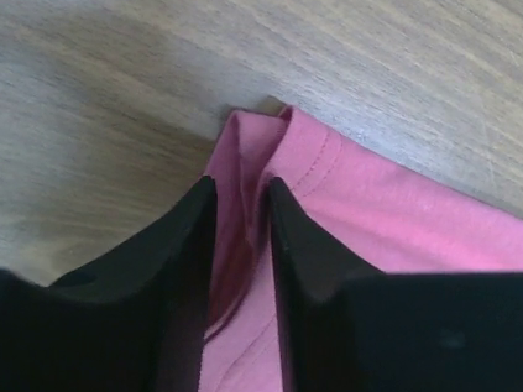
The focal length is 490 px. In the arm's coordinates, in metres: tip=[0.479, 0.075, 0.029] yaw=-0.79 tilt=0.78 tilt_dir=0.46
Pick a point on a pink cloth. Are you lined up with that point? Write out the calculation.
Pink cloth: at (407, 224)
Spot straight below the gripper: (236, 177)
Error right in the image ≈ 0.069 m
Error up in the image ≈ -0.026 m
Image right, in the arm's axes = (cos(yaw), sin(yaw)) = (cos(-0.79), sin(-0.79)) = (0.704, -0.710)
Image up, in the arm's axes = (-sin(yaw), cos(yaw)) = (0.710, 0.704)
Move = error right × image right + error up × image up = 0.069 × (0.704, -0.710) + (-0.026) × (0.710, 0.704) = (0.030, -0.067) m
New position = tip + move = (0.479, 0.075) + (0.030, -0.067) = (0.509, 0.008) m
Length of the move = √(0.030² + (-0.067)²) = 0.073 m
Lined up (within 0.02 m)? 0.073 ≥ 0.02, so no
